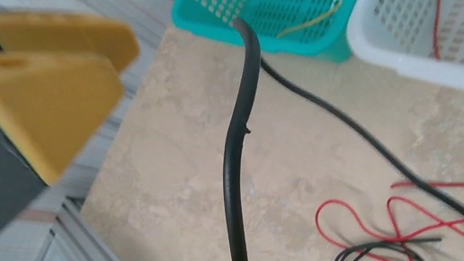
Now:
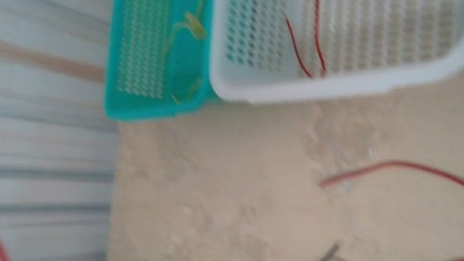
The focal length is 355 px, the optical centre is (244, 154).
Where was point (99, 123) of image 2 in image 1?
[137, 28]
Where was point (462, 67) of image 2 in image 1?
out of view
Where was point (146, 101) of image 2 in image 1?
[217, 23]
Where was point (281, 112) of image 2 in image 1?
[385, 96]
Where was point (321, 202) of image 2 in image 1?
[402, 209]
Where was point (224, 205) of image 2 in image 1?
[272, 170]
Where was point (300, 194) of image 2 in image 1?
[378, 191]
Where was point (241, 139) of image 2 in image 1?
[321, 106]
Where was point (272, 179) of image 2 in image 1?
[347, 163]
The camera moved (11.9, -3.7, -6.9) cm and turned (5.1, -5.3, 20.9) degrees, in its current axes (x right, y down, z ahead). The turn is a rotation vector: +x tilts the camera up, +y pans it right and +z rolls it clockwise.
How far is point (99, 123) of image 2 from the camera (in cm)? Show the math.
Match in image 1: (137, 28)
Lens distortion: small
Without the rotation = (137, 28) rotated by (-5.1, 5.3, -20.9) degrees = (143, 103)
Shift in x = 143 − 99 = 44 px
Pixels from centre = 143 − 244 = -101 px
Depth = (focal length × move right − pixels from centre × move ahead) ÷ shift = (355 × 11.9 − (-101) × (-6.9)) ÷ 44 = (4224.5 − 696.9) ÷ 44 = 3527.6 ÷ 44 = 80.2 cm
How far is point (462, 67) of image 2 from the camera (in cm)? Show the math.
Match in image 1: out of view, so can't triangulate
Depth ≈ 22.5 cm
